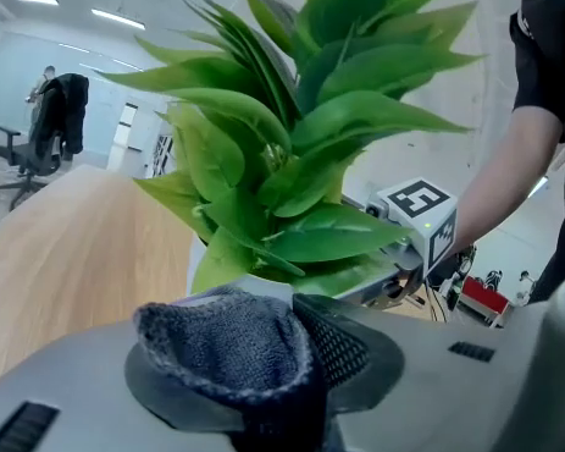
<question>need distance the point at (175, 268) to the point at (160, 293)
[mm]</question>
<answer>59 mm</answer>
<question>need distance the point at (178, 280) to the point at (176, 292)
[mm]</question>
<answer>24 mm</answer>
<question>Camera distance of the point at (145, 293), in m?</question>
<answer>0.173 m</answer>
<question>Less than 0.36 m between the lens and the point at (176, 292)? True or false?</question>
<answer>true</answer>
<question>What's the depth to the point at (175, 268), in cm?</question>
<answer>23.9 cm</answer>
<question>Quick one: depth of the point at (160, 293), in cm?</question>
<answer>18.5 cm</answer>
